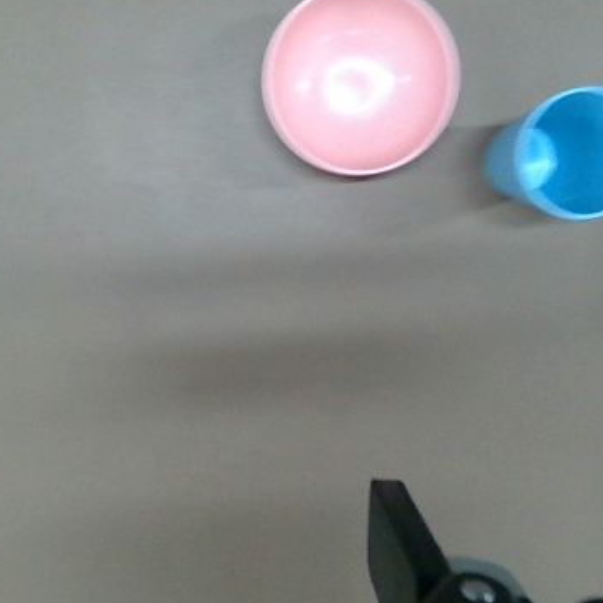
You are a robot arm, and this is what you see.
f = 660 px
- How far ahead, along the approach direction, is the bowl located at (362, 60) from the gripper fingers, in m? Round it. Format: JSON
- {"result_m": 0.36}
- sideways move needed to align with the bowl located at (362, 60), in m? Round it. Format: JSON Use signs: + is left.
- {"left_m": -0.12}
